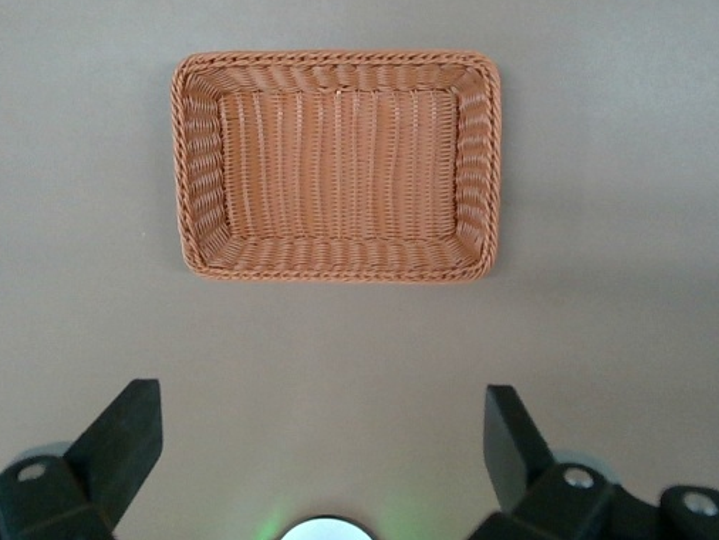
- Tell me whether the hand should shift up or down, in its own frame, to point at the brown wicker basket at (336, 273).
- Down.
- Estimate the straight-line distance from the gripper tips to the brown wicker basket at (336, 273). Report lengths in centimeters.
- 44.3 centimeters.
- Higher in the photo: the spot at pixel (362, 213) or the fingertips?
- The spot at pixel (362, 213).
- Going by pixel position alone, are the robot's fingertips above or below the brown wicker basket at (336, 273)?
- Below.
